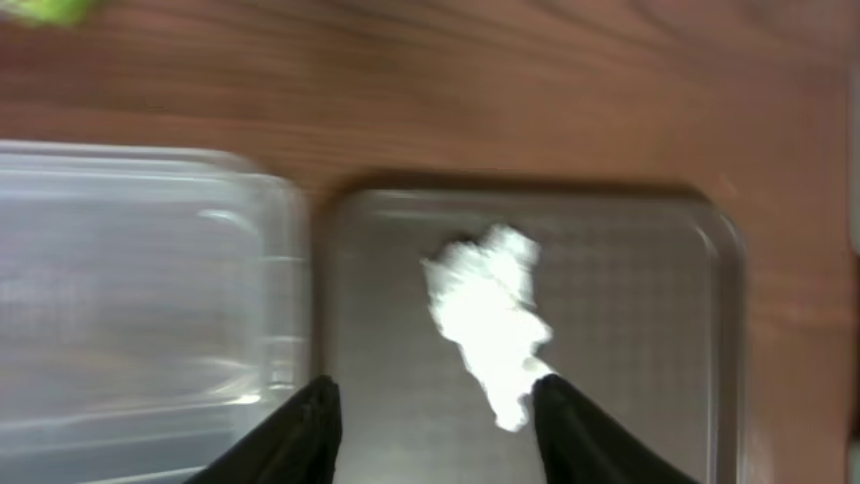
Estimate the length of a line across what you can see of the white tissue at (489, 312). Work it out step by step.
Actual size ≈ 12.3 cm
Edge pixels: (478, 242), (508, 431)
Size in pixels = √((508 − 478)² + (431 − 242)²) = 191 px
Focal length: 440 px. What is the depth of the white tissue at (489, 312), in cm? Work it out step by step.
Distance = focal length × actual size / size in pixels = 440 × 12.3 / 191 = 28.3 cm
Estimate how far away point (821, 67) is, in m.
0.34
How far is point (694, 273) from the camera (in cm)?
31.5
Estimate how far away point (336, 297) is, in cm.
25.6
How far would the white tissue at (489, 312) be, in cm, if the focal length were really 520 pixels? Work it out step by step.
Distance = focal length × actual size / size in pixels = 520 × 12.3 / 191 = 33.5 cm
